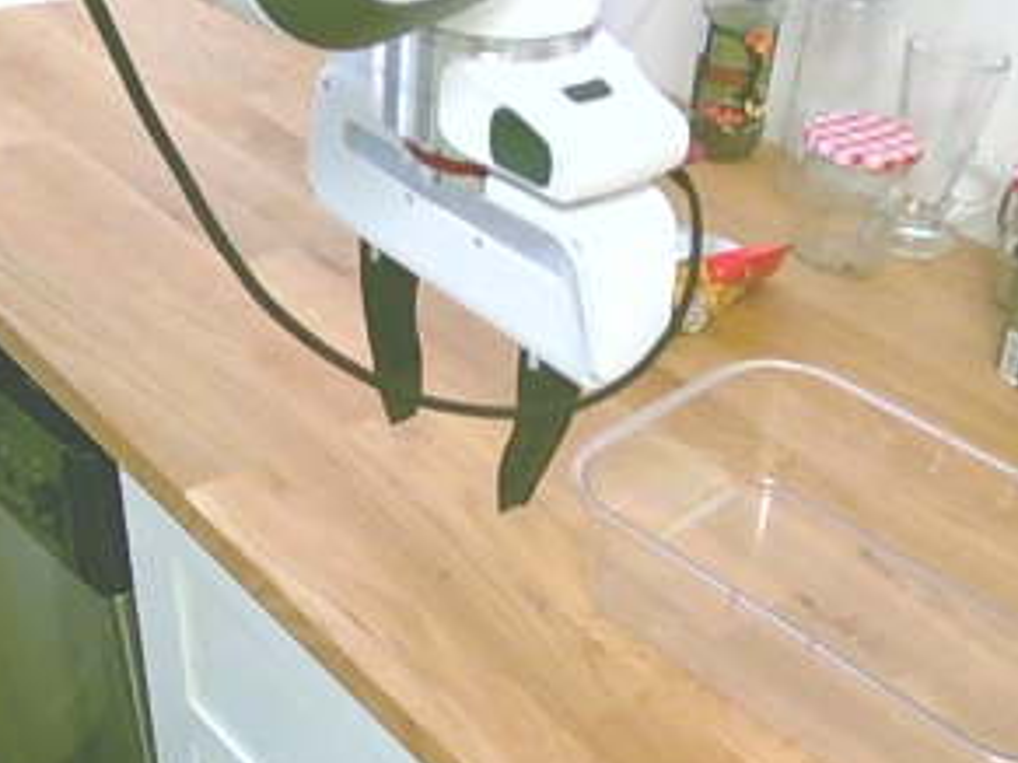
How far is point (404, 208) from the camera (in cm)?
58.8
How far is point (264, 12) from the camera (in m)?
0.426
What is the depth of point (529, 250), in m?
0.541
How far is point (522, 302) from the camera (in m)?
0.553
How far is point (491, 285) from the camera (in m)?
0.563
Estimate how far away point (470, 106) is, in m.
0.503
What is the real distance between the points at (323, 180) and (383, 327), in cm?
7.2
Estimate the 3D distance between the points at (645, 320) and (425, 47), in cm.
13.0
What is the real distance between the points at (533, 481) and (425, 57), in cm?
20.0
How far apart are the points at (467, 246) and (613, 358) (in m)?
0.086
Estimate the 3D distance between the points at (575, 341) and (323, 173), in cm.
16.7
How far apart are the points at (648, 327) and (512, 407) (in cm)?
8.6
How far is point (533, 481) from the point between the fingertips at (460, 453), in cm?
5.0
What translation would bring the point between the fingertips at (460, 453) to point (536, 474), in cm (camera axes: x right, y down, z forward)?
3.8, 1.1, -3.4
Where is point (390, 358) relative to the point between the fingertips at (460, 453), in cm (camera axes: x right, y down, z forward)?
-3.3, -4.5, -0.5
